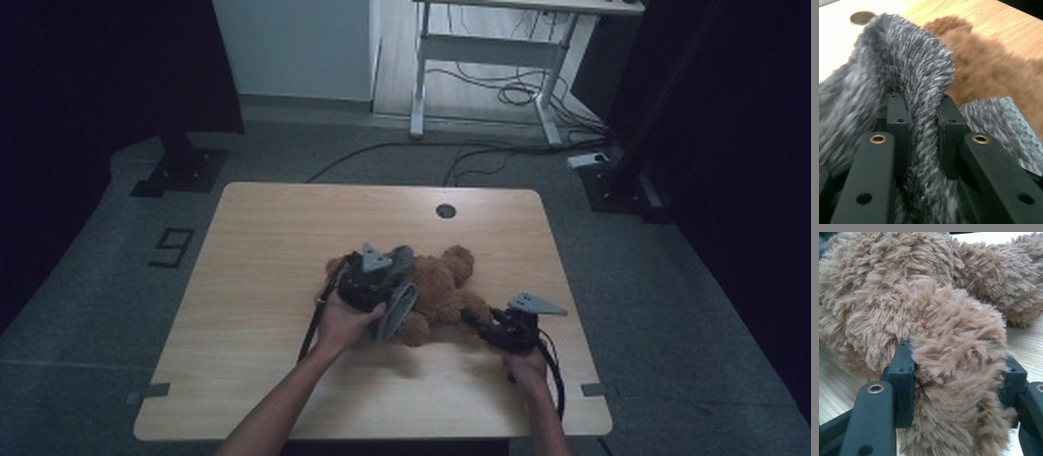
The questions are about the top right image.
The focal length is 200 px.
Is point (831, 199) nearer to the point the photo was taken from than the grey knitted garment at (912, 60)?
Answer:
Yes.
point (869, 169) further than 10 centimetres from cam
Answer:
No.
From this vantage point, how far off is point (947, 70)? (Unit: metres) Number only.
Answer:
0.099
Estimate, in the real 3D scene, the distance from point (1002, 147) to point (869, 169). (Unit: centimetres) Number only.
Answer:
4.6
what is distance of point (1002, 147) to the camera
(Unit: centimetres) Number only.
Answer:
7.4
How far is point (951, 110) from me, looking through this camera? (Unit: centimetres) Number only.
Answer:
9.4
